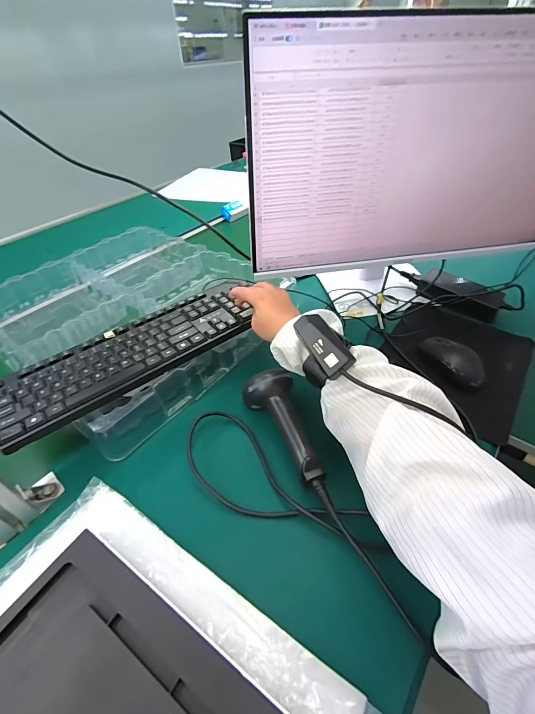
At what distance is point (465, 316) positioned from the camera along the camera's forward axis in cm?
62.8

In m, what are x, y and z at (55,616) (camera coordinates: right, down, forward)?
(-0.186, 0.228, 0.294)

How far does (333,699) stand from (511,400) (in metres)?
0.442

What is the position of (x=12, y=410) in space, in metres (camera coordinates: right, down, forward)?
(-0.306, 0.064, 0.401)

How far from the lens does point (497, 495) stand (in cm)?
22.8

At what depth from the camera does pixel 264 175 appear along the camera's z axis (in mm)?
447

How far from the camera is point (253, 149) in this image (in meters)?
0.423

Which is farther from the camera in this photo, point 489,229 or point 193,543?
point 489,229

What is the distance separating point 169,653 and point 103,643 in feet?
0.187

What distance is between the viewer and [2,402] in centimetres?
40.8

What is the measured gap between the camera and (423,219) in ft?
2.527

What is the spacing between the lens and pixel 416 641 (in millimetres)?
285

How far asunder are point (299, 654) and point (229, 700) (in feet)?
0.212

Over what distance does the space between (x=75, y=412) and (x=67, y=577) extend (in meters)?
0.175

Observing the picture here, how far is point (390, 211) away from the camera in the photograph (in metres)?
0.806

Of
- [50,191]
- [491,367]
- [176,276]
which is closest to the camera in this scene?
[491,367]

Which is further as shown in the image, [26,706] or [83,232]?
[83,232]

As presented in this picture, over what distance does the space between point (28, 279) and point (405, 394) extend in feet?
2.496

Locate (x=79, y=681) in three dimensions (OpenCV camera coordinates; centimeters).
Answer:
(-14.6, 25.2, 26.0)

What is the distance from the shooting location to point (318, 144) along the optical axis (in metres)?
0.432

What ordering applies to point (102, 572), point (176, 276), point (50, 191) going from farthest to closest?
point (50, 191) > point (176, 276) > point (102, 572)

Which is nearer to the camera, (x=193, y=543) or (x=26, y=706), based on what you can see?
(x=26, y=706)

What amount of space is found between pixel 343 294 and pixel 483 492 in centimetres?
50.2
